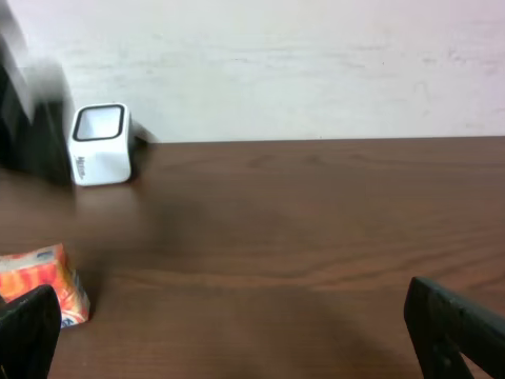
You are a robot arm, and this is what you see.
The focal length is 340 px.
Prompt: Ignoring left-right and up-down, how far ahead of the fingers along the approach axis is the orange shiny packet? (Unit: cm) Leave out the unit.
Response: 13.3

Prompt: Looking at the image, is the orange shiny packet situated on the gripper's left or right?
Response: left

